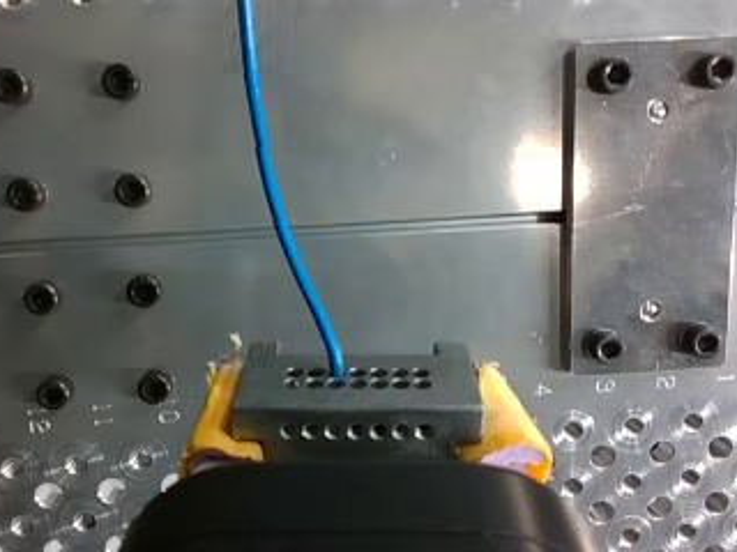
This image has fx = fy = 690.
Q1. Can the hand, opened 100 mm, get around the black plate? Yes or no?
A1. yes

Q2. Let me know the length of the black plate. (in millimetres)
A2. 99

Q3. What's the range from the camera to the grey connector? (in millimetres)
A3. 112

